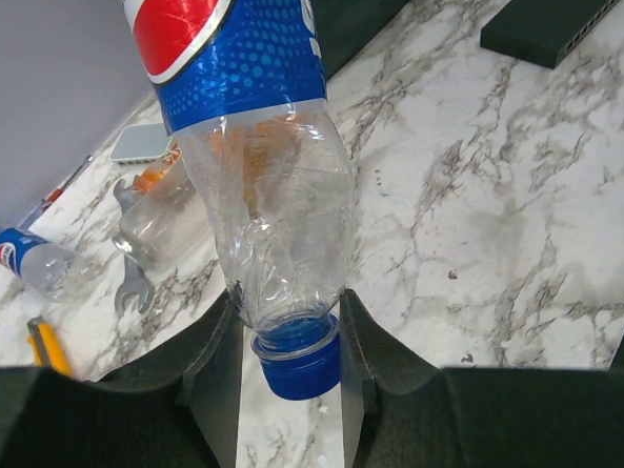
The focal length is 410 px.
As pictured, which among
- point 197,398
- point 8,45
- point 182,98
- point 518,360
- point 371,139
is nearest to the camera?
point 197,398

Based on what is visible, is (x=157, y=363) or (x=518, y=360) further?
(x=518, y=360)

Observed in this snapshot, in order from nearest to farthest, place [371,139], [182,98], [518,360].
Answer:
[182,98]
[518,360]
[371,139]

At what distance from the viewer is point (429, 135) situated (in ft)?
1.599

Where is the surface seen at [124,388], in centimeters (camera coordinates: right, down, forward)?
(-2.8, 2.3, 6.1)

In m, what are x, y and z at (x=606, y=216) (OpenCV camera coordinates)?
(0.274, -0.017, 0.380)

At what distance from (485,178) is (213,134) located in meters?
0.399

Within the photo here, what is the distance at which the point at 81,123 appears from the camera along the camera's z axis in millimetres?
649

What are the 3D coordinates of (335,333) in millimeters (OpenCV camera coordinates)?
(7, 32, 132)

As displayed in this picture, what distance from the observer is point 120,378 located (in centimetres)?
7.1

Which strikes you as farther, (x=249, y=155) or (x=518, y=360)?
(x=518, y=360)

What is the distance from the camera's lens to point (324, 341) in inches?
5.08

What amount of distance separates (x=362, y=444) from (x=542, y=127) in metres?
0.473

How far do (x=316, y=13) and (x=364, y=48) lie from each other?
0.129m

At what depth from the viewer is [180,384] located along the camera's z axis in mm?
68

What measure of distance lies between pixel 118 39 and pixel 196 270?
0.418m

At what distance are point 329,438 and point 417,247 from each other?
0.198 m

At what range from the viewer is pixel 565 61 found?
487 mm

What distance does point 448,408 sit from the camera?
0.125ft

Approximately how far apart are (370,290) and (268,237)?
312 mm

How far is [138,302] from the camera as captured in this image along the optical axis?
18.60 inches

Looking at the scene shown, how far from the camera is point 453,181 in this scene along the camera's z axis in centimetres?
44.5

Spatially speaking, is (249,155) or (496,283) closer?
(249,155)
